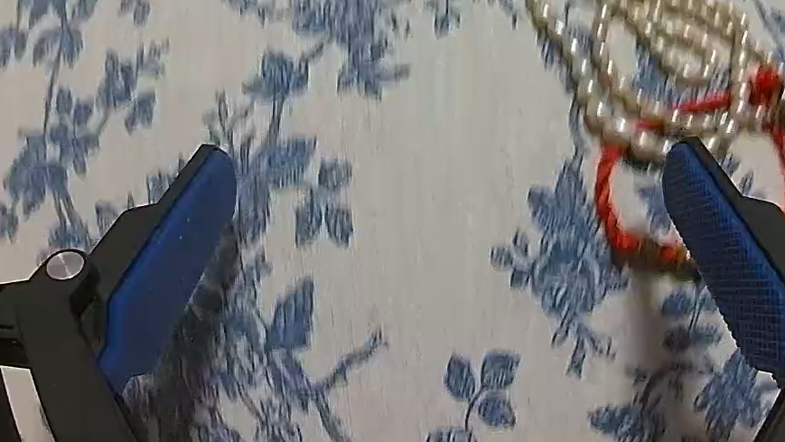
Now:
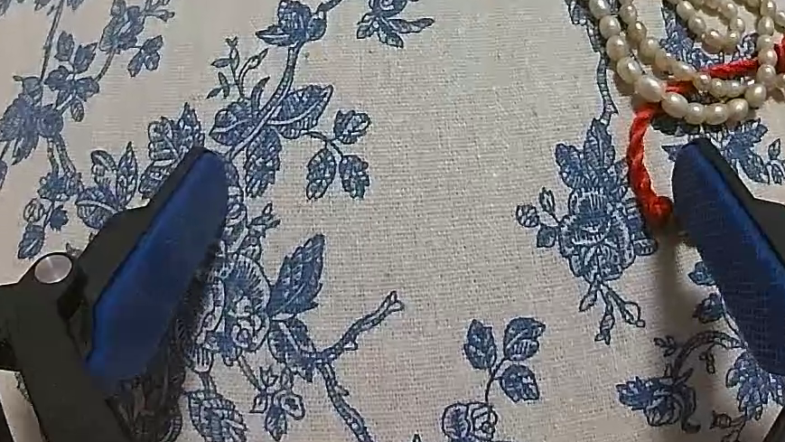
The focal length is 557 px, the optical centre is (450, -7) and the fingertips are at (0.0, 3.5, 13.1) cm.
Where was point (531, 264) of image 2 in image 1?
[505, 302]
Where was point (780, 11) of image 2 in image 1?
[756, 41]
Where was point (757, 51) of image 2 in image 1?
[730, 85]
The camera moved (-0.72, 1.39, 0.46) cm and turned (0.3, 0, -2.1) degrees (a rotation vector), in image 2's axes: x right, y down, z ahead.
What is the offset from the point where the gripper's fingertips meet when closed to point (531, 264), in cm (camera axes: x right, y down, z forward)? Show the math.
In image 1: (505, 302)
Lens distortion: too large to triangulate
Depth ~ 10.8 cm
Right of the camera ~ 1.7 cm
Down from the camera ~ 5.8 cm
Offset = (right, down, depth) - fingertips = (1.7, 5.8, 10.8) - (0.0, 3.5, 13.1) = (1.7, 2.3, -2.3) cm
Between the fingers? maybe
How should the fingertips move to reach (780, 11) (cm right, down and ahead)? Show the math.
In image 1: (756, 41)
Lens distortion: too large to triangulate
Depth ~ 14.9 cm
Right of the camera ~ 10.1 cm
Down from the camera ~ 0.5 cm
Offset = (right, down, depth) - fingertips = (10.1, 0.5, 14.9) - (0.0, 3.5, 13.1) = (10.1, -3.0, 1.8) cm
Between the fingers? no
